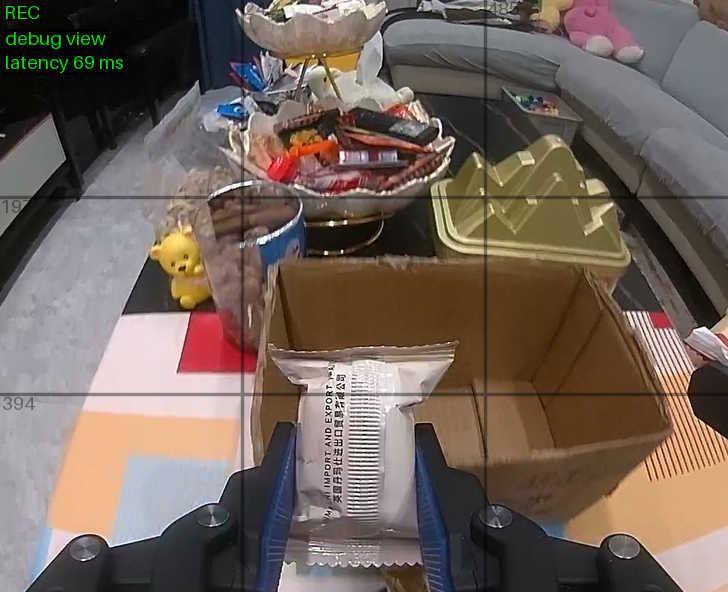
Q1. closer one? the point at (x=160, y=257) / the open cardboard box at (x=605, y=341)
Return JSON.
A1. {"result": "open cardboard box at (x=605, y=341)"}

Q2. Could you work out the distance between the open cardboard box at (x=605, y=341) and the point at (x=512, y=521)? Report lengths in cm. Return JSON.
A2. {"result_cm": 24.7}

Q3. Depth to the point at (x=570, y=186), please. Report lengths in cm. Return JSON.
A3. {"result_cm": 36.6}

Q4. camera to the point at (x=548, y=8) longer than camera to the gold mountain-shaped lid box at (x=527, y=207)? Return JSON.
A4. {"result": true}

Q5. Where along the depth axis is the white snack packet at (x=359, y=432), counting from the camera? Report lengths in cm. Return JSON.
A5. {"result_cm": 9.9}

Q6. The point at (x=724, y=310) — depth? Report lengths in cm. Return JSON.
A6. {"result_cm": 82.0}

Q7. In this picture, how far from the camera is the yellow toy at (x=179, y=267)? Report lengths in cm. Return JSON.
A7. {"result_cm": 42.8}

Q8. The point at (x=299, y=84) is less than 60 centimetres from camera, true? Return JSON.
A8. {"result": false}

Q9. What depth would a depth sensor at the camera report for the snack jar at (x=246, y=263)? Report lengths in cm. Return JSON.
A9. {"result_cm": 34.0}

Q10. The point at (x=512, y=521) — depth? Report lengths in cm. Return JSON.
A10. {"result_cm": 7.4}

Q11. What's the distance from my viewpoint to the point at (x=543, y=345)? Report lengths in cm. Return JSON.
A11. {"result_cm": 34.9}

